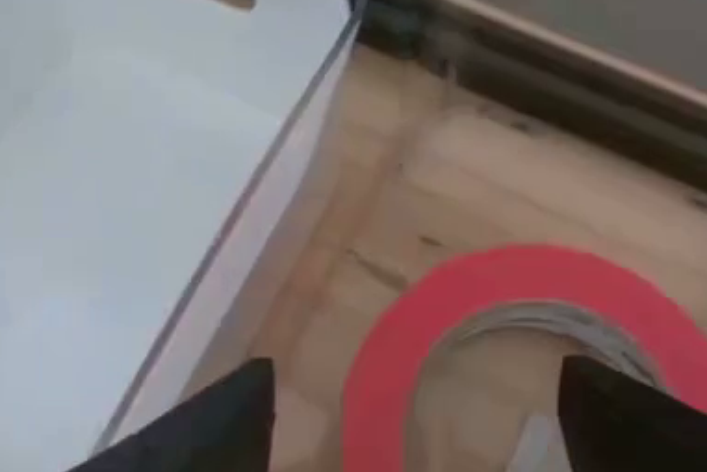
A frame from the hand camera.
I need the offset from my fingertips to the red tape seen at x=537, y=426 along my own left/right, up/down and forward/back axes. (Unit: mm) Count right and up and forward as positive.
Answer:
44, -56, 68
